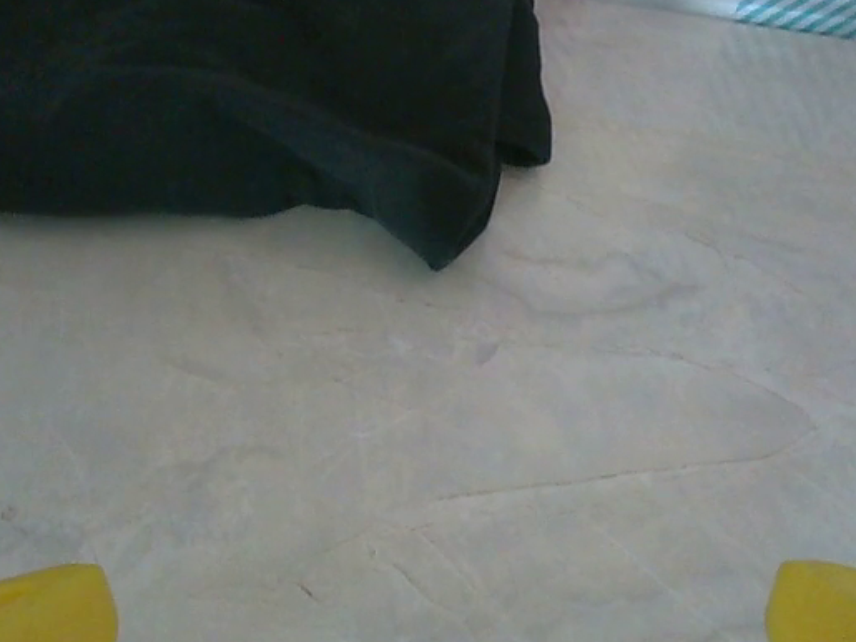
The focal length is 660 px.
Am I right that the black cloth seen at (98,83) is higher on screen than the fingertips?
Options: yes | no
yes
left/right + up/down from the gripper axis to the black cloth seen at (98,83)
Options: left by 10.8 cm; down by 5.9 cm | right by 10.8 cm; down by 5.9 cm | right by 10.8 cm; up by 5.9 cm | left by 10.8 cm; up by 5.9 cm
left by 10.8 cm; up by 5.9 cm
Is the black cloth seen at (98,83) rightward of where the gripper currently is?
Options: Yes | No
No
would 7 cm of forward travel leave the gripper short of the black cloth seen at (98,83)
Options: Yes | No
Yes
